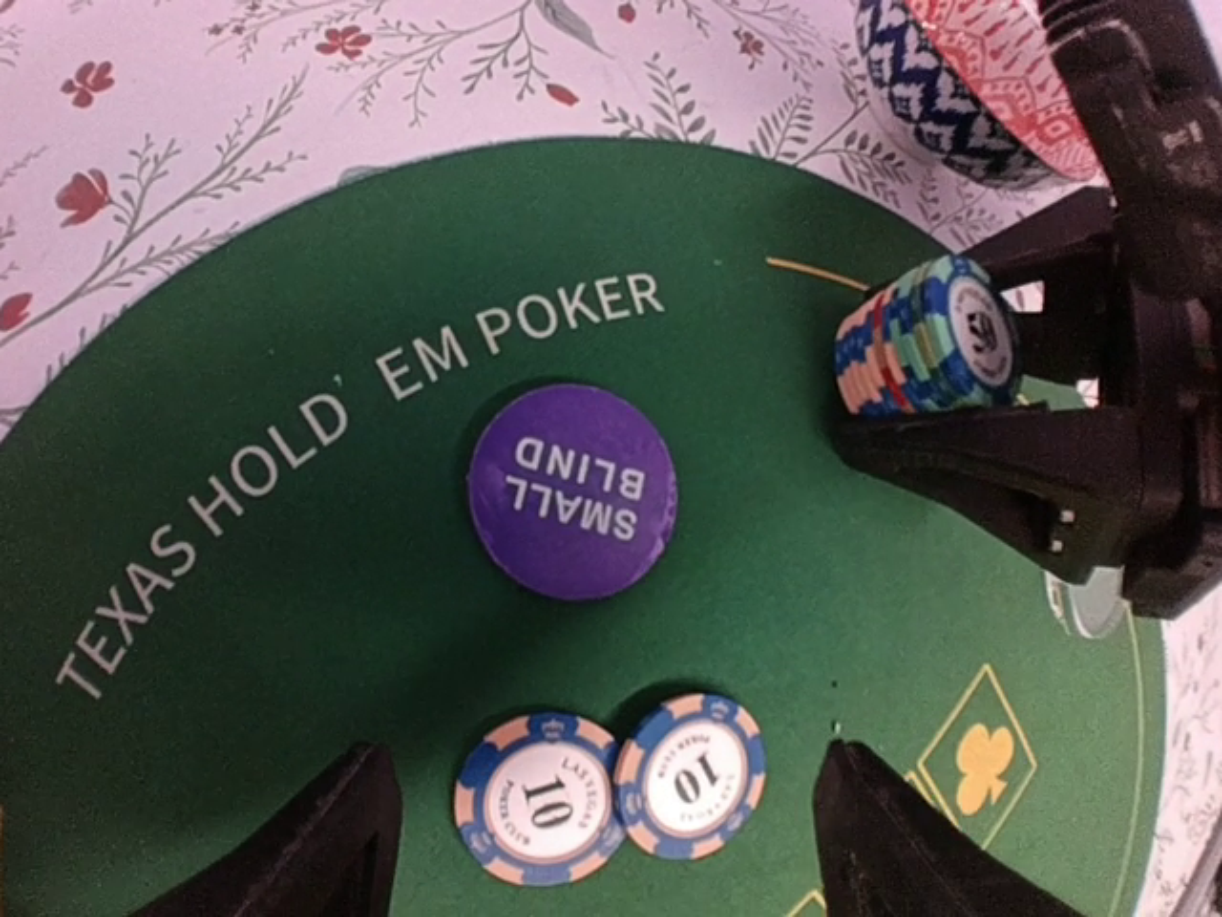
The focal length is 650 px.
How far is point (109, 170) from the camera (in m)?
0.12
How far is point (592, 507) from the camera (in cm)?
13.8
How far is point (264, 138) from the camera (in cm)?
13.3
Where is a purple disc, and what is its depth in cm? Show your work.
Pixel: (569, 482)
Opposite edges: (572, 384), (572, 598)
Span in the image = 598 - 384 = 214 px
Real span ≈ 4.6 cm
Distance from the camera = focal length × real span / span in the image = 650 × 4.6 / 214 = 14.0 cm
